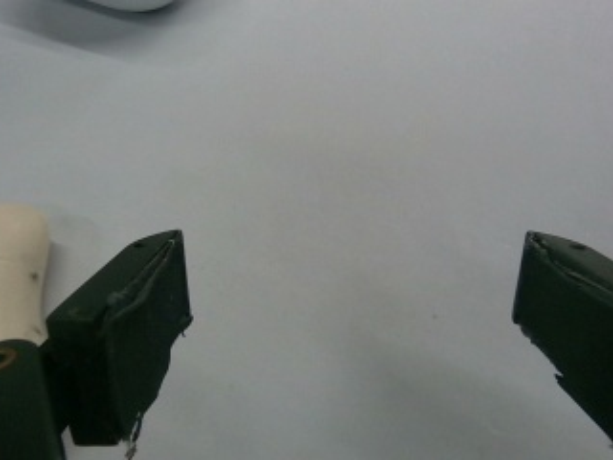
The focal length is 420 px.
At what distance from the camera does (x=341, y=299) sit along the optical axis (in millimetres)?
153

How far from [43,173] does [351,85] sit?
0.506 feet

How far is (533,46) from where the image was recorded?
230 mm

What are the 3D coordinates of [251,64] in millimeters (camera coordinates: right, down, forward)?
(-30, -91, 229)

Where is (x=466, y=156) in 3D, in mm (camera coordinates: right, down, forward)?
(73, -34, 188)

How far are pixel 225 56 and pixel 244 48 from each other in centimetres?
1.2

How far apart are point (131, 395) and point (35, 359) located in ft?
0.051

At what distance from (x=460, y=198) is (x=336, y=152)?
0.059 meters

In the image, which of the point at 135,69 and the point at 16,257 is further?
the point at 135,69

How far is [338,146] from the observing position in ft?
0.634

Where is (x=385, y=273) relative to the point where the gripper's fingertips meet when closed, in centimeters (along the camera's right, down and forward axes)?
(1.9, 1.0, 4.6)

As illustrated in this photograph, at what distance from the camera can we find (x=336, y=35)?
0.790 ft

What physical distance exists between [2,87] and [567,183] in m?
0.288

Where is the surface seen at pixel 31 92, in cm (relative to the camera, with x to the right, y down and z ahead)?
(-14.6, -7.3, 22.3)

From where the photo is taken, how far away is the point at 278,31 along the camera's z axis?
24.5 cm

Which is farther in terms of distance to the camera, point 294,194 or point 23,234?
point 294,194

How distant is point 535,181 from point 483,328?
76mm

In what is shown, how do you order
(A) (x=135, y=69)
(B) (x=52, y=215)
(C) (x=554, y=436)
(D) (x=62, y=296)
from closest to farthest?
(C) (x=554, y=436), (D) (x=62, y=296), (B) (x=52, y=215), (A) (x=135, y=69)

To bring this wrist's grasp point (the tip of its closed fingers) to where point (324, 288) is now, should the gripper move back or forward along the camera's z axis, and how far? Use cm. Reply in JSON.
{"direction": "forward", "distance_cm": 4.3}

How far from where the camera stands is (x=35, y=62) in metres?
0.238

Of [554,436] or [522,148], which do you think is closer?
[554,436]

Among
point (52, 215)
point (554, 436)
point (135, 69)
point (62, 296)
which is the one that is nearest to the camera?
point (554, 436)

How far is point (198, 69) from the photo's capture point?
0.748 ft

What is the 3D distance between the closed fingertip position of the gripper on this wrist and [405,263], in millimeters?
55

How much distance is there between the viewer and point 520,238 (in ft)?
0.538

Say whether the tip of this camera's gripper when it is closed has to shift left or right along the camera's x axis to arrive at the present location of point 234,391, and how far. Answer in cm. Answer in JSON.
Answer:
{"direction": "left", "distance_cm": 3.5}

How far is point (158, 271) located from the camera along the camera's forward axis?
0.080 m
